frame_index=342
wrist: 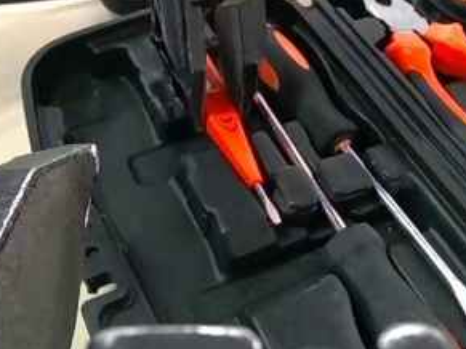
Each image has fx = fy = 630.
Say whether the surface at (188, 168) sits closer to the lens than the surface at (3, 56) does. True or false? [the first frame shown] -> True.
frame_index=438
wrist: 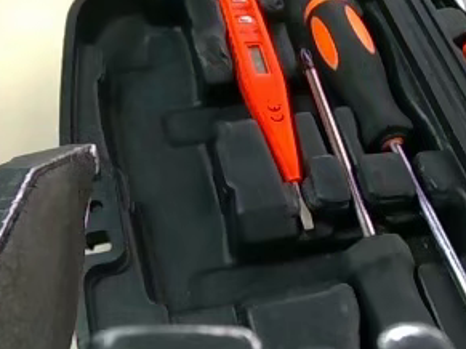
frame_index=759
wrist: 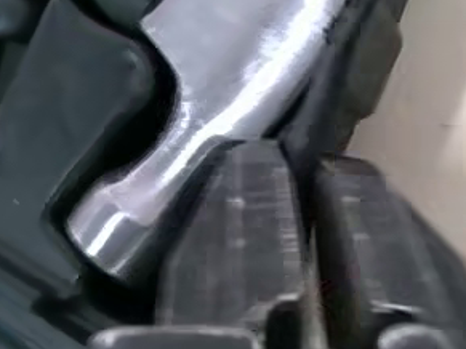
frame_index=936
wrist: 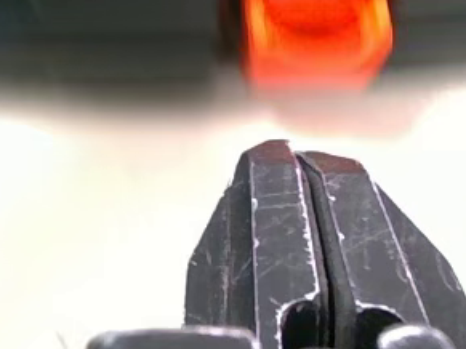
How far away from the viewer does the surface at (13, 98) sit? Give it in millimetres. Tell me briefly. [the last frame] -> The camera depth at the surface at (13, 98) is 170 mm.
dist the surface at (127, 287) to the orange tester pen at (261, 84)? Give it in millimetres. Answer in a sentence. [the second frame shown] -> The distance from the surface at (127, 287) to the orange tester pen at (261, 84) is 97 mm.
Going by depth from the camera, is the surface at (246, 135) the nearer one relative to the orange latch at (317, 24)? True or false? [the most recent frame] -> False.
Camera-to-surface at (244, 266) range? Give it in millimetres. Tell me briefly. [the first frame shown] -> The camera depth at the surface at (244, 266) is 236 mm.
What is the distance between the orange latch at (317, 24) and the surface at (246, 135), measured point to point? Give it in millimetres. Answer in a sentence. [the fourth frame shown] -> A straight line from the orange latch at (317, 24) to the surface at (246, 135) would be 40 mm long.
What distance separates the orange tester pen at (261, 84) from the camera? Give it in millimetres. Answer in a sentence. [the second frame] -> The orange tester pen at (261, 84) is at a depth of 248 mm.
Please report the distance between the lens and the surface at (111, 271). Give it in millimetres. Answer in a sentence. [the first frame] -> From where the picture was taken, the surface at (111, 271) is about 218 mm away.
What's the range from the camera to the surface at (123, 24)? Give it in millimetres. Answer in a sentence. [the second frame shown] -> The image puts the surface at (123, 24) at a depth of 282 mm.
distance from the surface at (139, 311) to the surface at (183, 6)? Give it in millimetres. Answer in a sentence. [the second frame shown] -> Measured point to point, the surface at (139, 311) and the surface at (183, 6) are 143 mm apart.
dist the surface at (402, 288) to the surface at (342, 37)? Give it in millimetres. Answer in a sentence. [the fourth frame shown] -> The estimated distance from the surface at (342, 37) to the surface at (402, 288) is 85 mm.
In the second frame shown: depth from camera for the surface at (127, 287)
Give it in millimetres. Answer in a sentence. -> In camera coordinates, the surface at (127, 287) has a depth of 198 mm.
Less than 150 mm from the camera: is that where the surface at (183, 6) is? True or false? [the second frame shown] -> False.
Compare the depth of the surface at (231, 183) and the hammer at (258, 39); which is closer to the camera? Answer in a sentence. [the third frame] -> Looking at the surface at (231, 183) and the hammer at (258, 39), what sits nearer the lens is the surface at (231, 183).
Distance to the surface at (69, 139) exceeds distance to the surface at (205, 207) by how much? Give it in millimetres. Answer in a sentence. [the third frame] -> Taking the surface at (205, 207) as the reference, the surface at (69, 139) is farther away by 52 mm.
